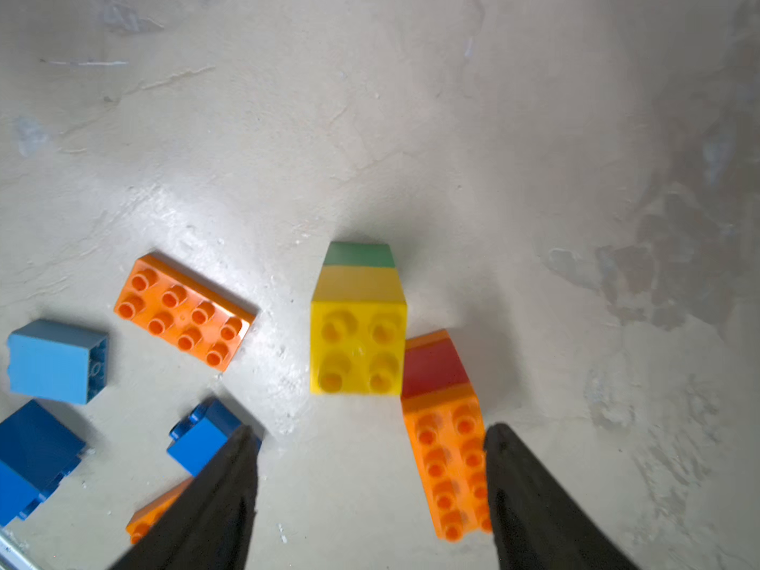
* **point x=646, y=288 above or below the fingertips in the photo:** above
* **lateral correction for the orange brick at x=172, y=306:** 102mm to the left
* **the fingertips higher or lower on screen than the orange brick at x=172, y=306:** lower
